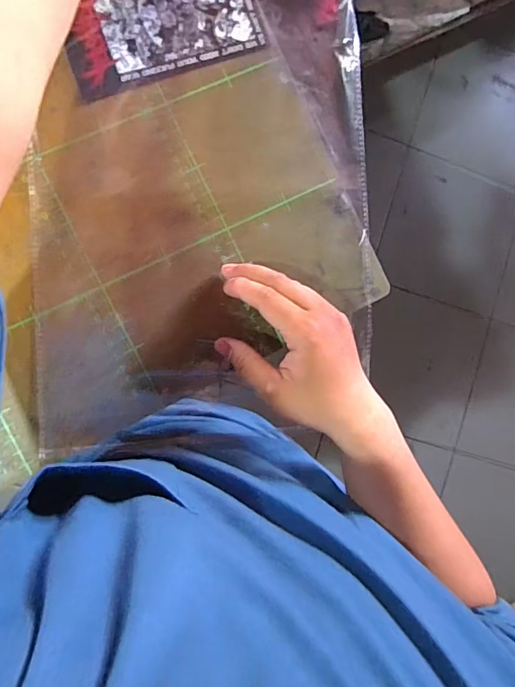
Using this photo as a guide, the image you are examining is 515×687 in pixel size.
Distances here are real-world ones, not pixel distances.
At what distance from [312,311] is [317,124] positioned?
16.0cm

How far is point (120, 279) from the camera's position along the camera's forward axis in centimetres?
35.1

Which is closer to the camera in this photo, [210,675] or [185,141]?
[210,675]

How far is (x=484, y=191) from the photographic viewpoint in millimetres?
1453

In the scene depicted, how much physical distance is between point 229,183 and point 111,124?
95 mm

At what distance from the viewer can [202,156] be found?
1.172 ft

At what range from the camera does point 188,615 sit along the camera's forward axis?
6.93 inches

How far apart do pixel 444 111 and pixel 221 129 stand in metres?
1.528

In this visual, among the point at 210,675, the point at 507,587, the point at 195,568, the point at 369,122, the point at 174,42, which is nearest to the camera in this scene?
the point at 210,675

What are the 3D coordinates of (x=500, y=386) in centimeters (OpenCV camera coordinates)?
(85.7, 15.1, 165.9)

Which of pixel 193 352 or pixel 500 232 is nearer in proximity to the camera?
pixel 193 352

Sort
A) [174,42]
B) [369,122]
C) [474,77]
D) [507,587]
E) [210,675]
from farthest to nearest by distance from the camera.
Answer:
[507,587] > [474,77] > [369,122] > [174,42] > [210,675]

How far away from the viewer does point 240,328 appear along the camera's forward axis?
0.369 meters

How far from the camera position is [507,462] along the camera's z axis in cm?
168.2

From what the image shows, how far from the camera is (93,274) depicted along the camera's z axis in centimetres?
34.8

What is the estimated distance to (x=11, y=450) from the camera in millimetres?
338

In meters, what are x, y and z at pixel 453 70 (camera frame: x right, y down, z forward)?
(0.649, -0.904, 1.535)

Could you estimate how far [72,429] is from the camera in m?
0.341

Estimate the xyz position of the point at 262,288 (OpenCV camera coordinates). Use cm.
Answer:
(0.3, -3.7, 31.7)

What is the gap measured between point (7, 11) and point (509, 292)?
1673 millimetres

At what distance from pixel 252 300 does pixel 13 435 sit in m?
0.195

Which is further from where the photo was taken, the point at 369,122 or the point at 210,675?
the point at 369,122

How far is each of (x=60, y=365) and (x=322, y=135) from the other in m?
0.265
